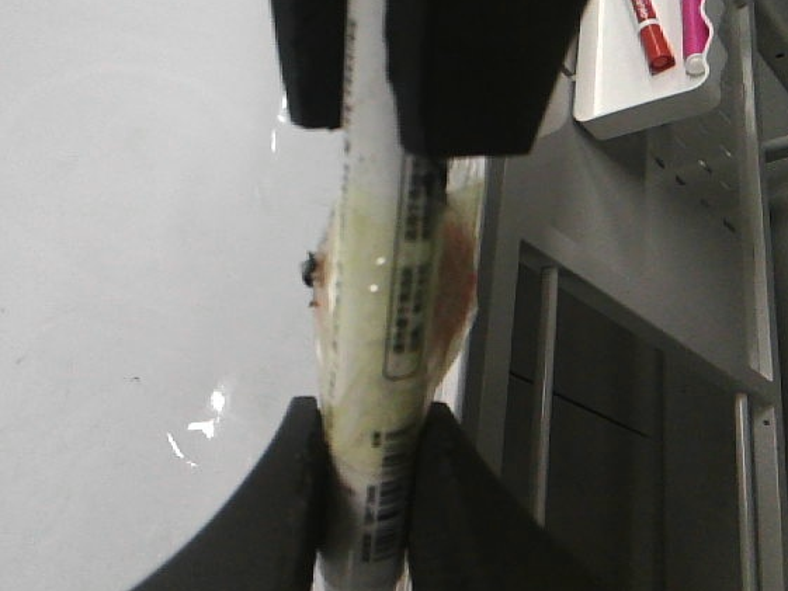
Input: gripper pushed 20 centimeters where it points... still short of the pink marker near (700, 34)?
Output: Yes.
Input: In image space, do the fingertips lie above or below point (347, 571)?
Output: Above.
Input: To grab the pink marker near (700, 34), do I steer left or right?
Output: Right.
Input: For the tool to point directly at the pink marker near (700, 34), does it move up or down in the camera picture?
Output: Up.
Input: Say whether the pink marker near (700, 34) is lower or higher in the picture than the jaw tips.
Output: Higher.
